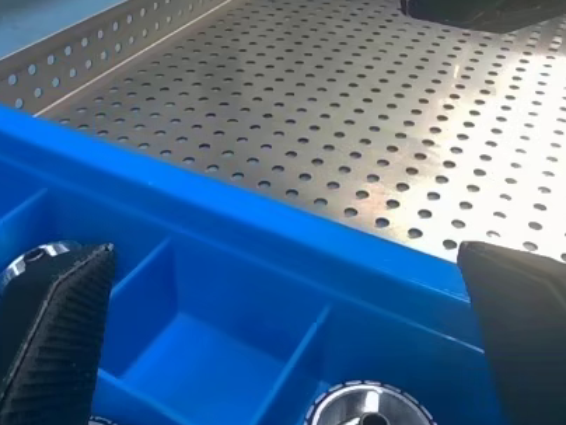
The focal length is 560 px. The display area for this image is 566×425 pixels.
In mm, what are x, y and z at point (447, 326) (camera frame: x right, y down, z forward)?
(45, 31, 155)

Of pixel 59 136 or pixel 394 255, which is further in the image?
pixel 59 136

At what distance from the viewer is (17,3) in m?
0.49

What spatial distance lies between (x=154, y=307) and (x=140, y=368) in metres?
0.02

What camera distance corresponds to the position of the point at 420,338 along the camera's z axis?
0.527 feet

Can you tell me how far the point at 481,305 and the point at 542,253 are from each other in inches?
7.05

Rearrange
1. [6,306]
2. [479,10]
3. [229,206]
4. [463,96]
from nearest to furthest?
[6,306] → [479,10] → [229,206] → [463,96]

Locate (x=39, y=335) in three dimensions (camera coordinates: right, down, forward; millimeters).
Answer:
(-31, 16, 66)

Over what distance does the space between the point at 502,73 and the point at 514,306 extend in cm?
35.0

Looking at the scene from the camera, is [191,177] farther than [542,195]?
No

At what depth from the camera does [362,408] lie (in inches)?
6.25

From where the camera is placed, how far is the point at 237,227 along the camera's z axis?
175 mm

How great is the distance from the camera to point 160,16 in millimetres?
437

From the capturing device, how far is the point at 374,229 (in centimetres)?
26.5

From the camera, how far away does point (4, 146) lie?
0.21m

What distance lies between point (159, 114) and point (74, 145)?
0.15 meters

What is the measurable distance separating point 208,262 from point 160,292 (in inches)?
0.84

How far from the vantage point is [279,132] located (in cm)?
33.5

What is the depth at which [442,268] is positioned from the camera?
6.16 inches

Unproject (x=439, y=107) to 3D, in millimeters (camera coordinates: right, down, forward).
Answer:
(98, -66, 360)

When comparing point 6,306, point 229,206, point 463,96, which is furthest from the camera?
point 463,96

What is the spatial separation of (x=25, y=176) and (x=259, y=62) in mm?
236

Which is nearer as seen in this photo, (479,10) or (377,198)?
(479,10)
